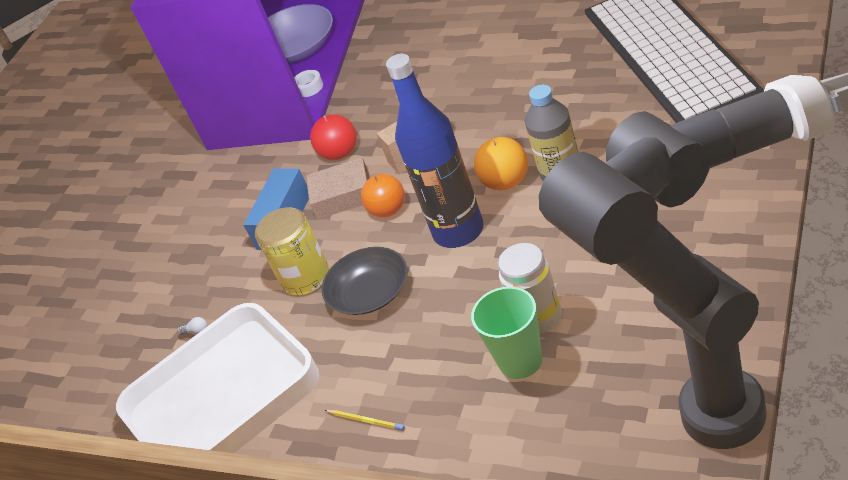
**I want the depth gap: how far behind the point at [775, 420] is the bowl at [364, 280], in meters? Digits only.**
0.31

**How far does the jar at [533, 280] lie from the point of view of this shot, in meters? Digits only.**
1.41

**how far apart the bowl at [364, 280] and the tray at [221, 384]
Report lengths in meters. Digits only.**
0.24

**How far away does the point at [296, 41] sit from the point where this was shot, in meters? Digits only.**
2.08

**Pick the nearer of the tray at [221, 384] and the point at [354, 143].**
tray at [221, 384]

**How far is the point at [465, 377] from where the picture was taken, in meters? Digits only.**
1.46

